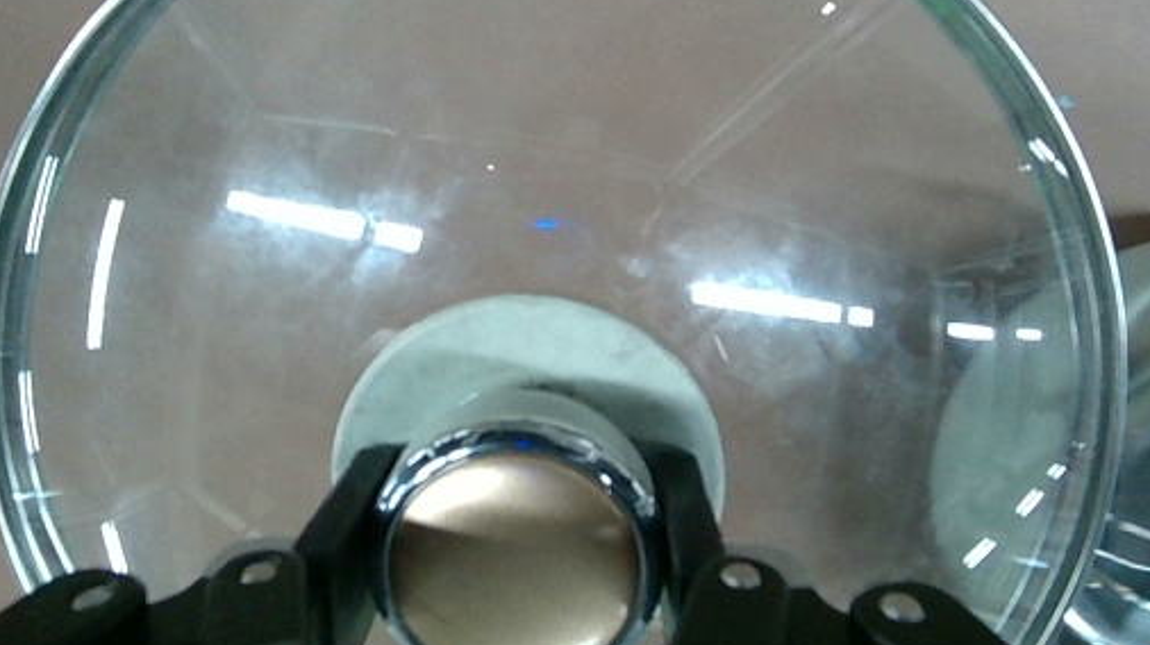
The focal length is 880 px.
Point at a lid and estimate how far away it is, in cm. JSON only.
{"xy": [226, 248], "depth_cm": 20.4}
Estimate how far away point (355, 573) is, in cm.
13.1
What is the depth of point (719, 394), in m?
0.30
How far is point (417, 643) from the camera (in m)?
0.12
